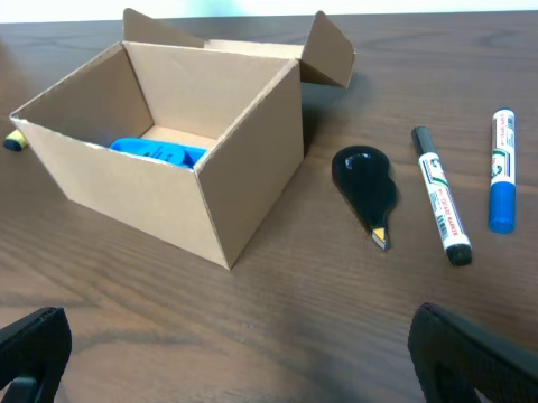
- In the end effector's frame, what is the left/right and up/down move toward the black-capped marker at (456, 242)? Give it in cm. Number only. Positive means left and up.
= [-14.3, -5.2]
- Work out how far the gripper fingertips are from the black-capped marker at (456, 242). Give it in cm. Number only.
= 20.2
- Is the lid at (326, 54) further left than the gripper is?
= no
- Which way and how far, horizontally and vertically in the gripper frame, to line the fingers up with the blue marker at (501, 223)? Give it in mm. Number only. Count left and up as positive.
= [-180, -45]
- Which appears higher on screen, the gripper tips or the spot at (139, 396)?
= the gripper tips
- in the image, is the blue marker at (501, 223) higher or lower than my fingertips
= higher
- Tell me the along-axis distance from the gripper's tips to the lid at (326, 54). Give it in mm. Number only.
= 250
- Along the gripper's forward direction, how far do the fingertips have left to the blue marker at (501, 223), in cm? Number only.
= 14.6
